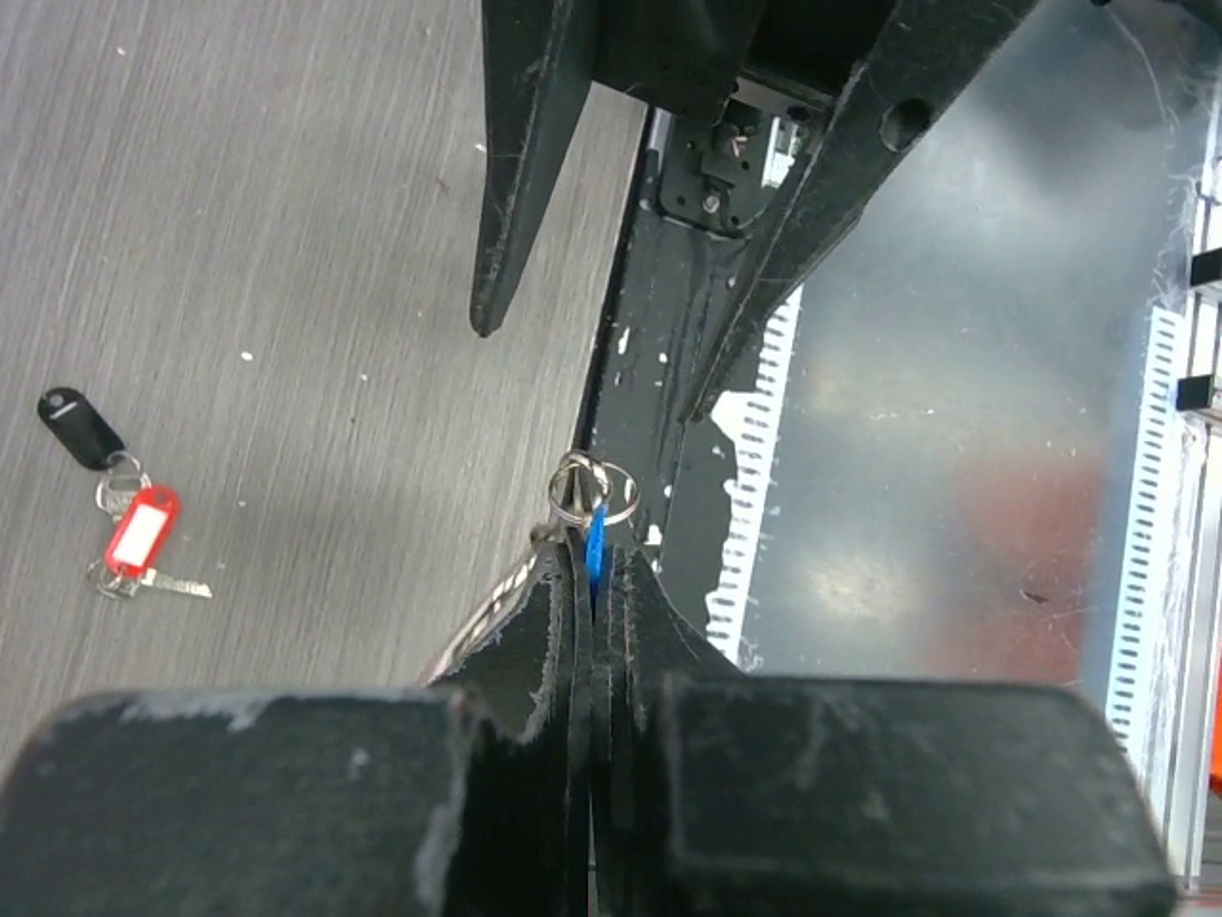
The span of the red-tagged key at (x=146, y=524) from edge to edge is twenty-three millimetres.
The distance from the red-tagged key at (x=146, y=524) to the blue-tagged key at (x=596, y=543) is three hundred forty-six millimetres.
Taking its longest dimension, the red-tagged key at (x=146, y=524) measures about forty-seven millimetres.
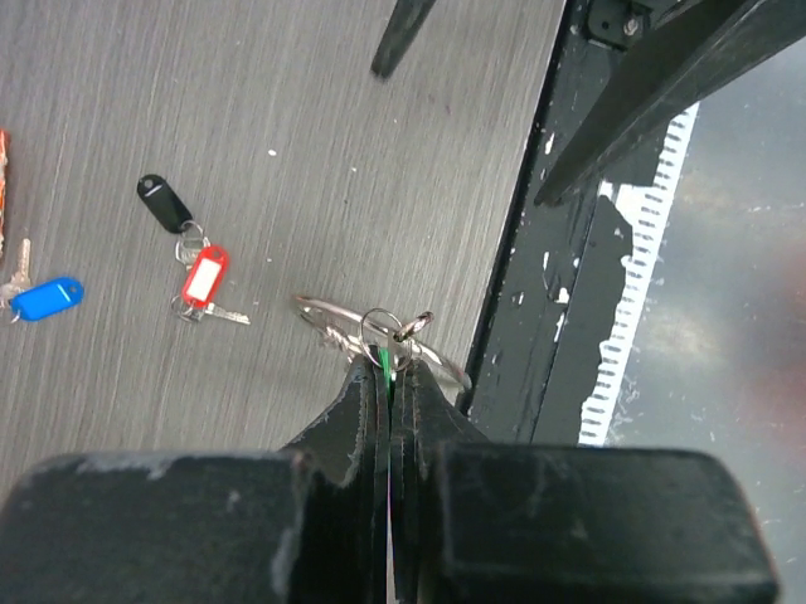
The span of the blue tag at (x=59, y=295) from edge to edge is twenty-one millimetres.
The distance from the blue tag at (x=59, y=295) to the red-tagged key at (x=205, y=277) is one hundred two millimetres.
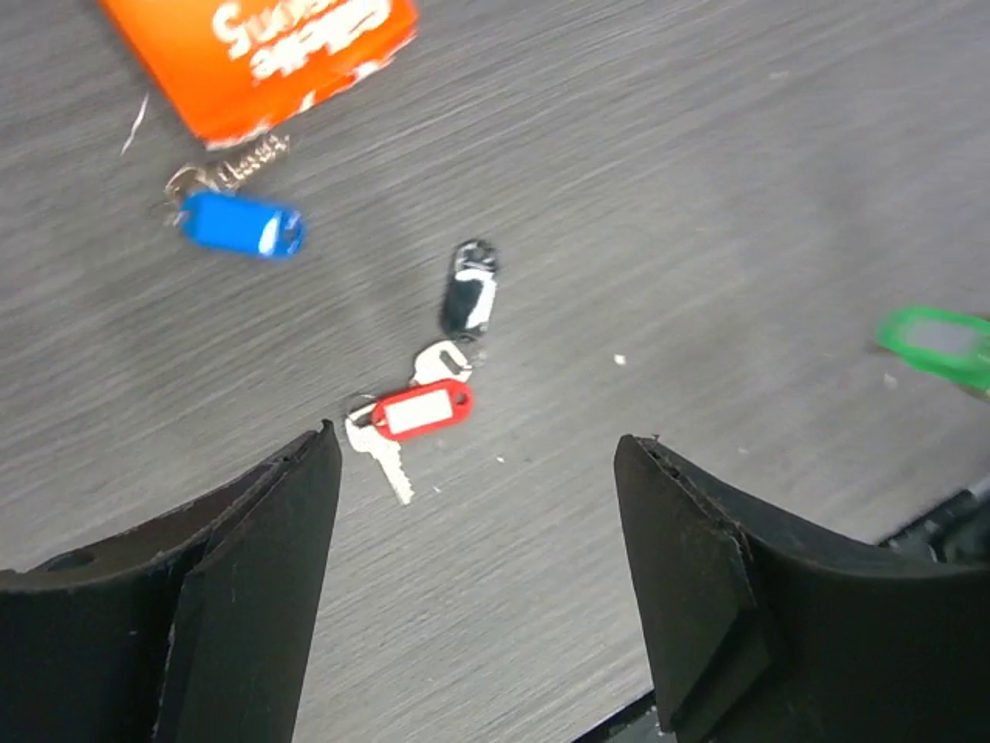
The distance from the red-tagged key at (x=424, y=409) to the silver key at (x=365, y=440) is thirty-one millimetres.
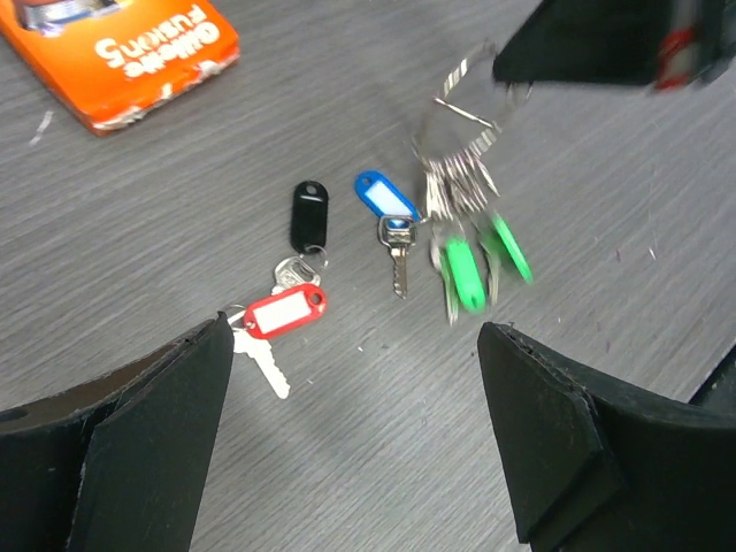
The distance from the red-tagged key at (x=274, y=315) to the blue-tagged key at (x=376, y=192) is one hundred three millimetres.
